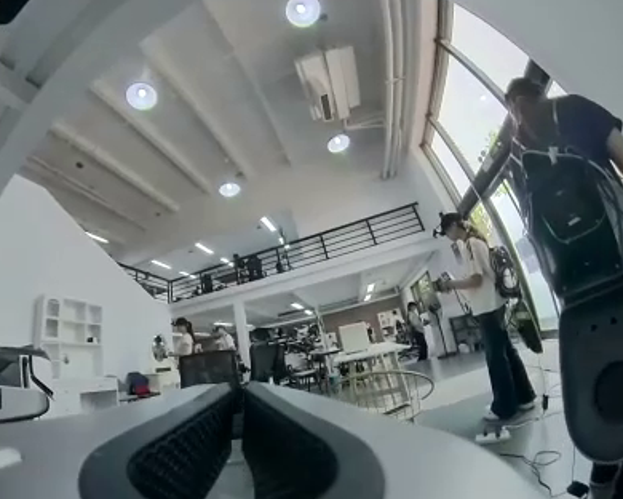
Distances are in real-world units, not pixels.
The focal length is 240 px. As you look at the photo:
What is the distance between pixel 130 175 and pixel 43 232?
3456mm

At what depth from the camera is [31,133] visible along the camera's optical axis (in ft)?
2.48

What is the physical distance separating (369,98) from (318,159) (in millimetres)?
2146

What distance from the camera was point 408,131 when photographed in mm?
5015

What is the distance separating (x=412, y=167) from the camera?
5638 mm

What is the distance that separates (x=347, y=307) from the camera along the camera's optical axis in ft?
23.96

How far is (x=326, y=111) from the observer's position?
4115mm

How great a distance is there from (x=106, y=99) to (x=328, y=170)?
5.54 meters

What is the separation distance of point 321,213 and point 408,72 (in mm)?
3625

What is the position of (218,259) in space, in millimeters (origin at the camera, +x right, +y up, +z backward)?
(-3018, -323, -7431)

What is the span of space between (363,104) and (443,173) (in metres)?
2.22

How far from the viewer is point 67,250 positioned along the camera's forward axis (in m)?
2.32

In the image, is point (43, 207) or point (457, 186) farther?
point (457, 186)

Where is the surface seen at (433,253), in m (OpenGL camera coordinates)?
(2.970, -0.071, -5.887)

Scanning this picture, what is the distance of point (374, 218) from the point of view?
610.3 centimetres

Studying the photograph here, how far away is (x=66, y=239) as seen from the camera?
233.0cm

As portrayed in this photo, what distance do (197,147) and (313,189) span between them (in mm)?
3217

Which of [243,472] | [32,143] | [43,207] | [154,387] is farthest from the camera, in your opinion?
[154,387]

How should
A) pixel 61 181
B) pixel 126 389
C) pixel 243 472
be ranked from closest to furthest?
pixel 243 472, pixel 126 389, pixel 61 181

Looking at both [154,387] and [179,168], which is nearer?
[154,387]

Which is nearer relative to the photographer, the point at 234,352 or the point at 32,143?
the point at 32,143

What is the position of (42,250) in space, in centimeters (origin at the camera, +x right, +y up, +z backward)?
(-342.3, 5.5, -187.6)

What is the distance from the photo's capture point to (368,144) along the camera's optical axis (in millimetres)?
6387
